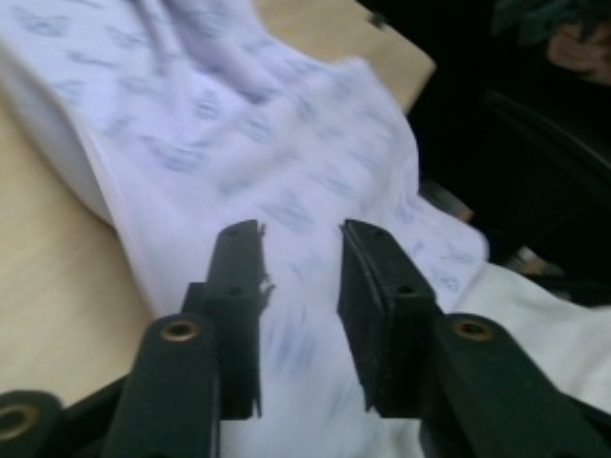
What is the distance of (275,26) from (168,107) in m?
0.19

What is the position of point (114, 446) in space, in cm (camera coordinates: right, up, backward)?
(-2.0, -2.3, -4.6)

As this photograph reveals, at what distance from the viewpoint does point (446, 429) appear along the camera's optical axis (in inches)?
2.78

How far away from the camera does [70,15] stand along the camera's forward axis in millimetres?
272

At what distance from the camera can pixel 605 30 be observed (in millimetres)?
387

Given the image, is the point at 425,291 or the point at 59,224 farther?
the point at 59,224

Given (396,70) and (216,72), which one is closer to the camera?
(216,72)

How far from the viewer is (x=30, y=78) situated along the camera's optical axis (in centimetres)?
21.0

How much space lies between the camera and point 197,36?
32.3cm

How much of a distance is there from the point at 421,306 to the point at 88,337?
14.0cm

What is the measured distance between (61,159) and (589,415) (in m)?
0.21

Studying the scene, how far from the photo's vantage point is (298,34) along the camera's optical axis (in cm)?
42.8

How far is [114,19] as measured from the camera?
0.29 meters

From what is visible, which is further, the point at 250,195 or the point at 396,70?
the point at 396,70

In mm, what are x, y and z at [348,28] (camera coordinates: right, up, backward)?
(45, 218, -499)

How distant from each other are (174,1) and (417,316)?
0.33 m

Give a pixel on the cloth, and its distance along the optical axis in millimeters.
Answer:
(233, 136), 269 millimeters

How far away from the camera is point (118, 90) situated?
25.4 centimetres
